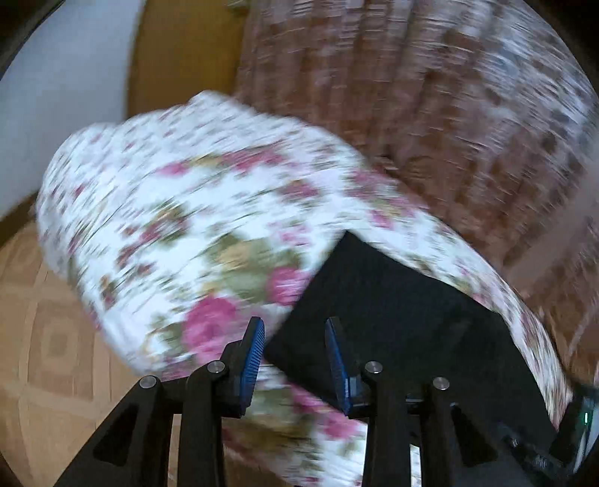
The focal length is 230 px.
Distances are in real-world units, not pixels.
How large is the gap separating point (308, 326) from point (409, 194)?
0.505 m

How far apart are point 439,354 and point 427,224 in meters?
0.335

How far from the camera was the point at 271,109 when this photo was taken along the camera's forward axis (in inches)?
22.65

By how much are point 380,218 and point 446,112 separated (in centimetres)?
32.6

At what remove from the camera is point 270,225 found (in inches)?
11.26

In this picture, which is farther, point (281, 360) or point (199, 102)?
point (199, 102)

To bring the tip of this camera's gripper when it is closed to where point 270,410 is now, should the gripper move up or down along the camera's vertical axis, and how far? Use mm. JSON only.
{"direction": "down", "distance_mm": 79}

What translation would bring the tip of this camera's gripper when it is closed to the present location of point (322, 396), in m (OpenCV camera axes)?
(0.022, 0.074, 0.029)

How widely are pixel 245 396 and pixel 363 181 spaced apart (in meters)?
0.480

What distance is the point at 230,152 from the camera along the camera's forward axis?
376 mm

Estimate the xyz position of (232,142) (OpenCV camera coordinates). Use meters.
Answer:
(-0.125, -0.237, 0.408)

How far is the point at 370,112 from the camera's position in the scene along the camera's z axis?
45.5 cm

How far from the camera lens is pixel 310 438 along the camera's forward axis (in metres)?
0.139

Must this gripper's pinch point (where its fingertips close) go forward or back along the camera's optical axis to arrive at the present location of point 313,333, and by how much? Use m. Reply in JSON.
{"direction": "forward", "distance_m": 0.060}

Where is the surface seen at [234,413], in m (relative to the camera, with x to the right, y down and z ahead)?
(-0.020, 0.051, 0.063)

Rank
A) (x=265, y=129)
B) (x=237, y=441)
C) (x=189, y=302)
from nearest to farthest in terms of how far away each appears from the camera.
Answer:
1. (x=237, y=441)
2. (x=189, y=302)
3. (x=265, y=129)

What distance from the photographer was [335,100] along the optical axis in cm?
47.3

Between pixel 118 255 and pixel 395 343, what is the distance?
0.950ft

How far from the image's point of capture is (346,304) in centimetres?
21.9

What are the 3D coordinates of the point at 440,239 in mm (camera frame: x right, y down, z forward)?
(315, -47, 425)

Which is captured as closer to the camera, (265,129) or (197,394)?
(197,394)

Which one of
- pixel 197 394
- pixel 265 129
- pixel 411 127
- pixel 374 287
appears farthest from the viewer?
pixel 265 129

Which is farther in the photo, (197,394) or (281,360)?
(281,360)

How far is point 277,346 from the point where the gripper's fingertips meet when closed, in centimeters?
6.1

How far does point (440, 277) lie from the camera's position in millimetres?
331

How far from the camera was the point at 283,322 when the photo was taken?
196 millimetres

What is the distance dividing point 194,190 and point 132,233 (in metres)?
0.104
